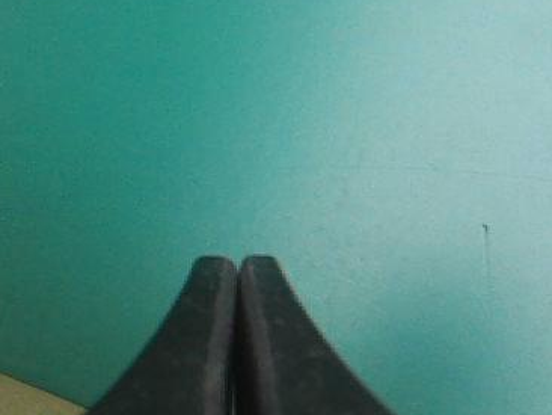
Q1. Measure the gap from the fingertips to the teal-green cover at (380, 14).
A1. The teal-green cover at (380, 14) sits 19.8 centimetres from the gripper's fingertips.

